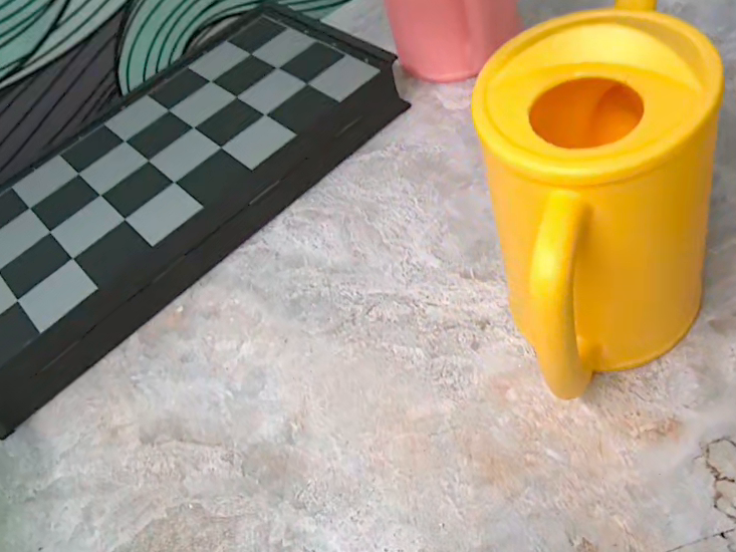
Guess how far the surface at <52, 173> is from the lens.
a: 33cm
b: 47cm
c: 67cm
b
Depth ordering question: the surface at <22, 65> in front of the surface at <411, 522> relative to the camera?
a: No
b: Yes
a
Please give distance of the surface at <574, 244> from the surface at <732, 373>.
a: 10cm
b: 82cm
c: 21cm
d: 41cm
a
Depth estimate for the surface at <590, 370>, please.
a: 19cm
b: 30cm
b
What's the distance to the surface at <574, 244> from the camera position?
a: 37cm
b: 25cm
b
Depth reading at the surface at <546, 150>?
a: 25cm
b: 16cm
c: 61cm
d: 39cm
a
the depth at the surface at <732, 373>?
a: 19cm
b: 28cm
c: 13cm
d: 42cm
b
